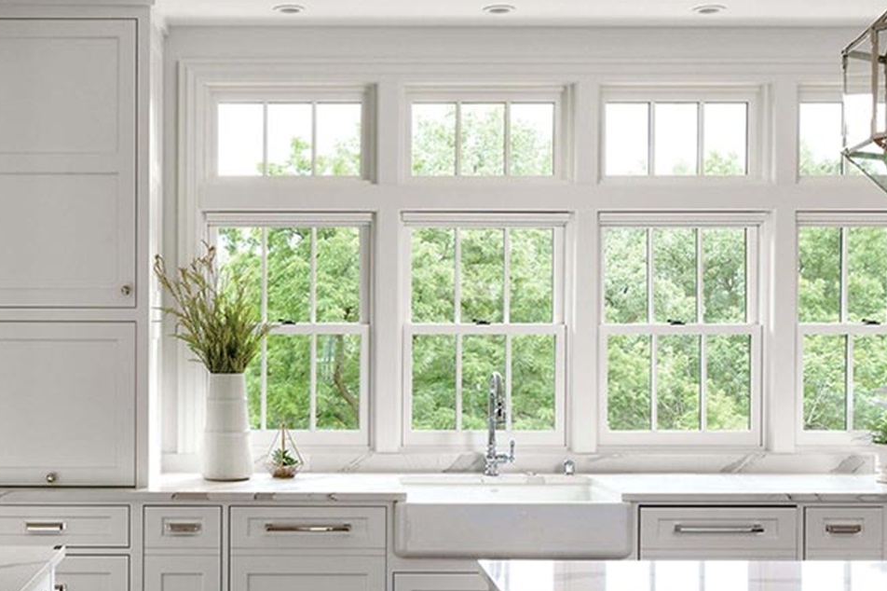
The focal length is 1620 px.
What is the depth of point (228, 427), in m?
5.871
